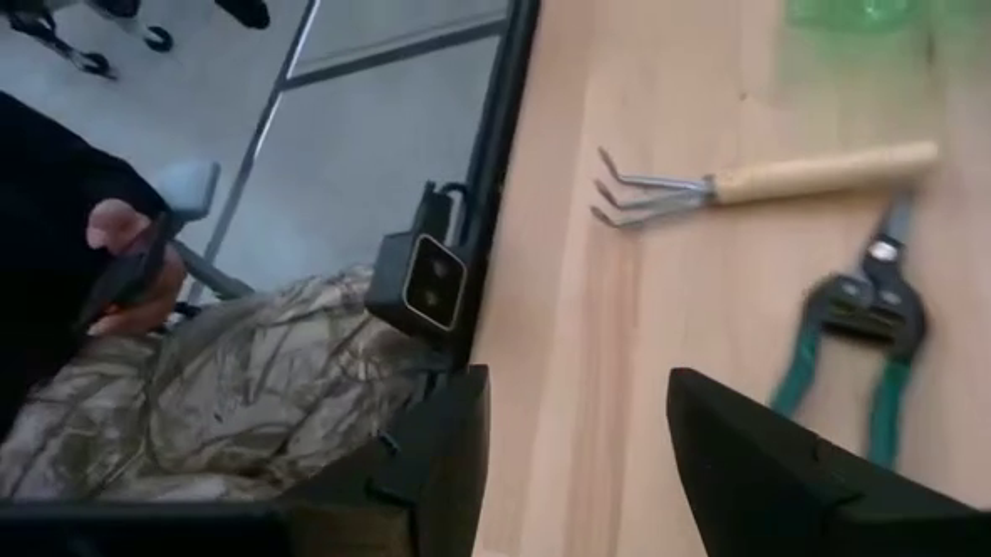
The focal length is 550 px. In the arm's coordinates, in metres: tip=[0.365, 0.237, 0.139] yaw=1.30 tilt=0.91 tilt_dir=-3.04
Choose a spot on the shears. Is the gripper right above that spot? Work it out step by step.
Shears: pixel (906, 319)
Going straight down, the gripper lands at: (710, 489)
Offset right in the image ~ 0.088 m
Offset up in the image ~ 0.061 m
Image right, in the arm's axes = (cos(yaw), sin(yaw)) = (cos(1.30), sin(1.30)) = (0.267, 0.964)
Image up, in the arm's axes = (-sin(yaw), cos(yaw)) = (-0.964, 0.267)
Move = offset right * image right + offset up * image up = 0.088 * (0.267, 0.964) + 0.061 * (-0.964, 0.267) = (-0.035, 0.101) m
Target = tip + move = (0.365, 0.237) + (-0.035, 0.101) = (0.330, 0.338) m
Distance to move = sqrt((-0.035)**2 + 0.101**2) = 0.107 m
Lined up (within 0.02 m)? 0.107 >= 0.02, so no
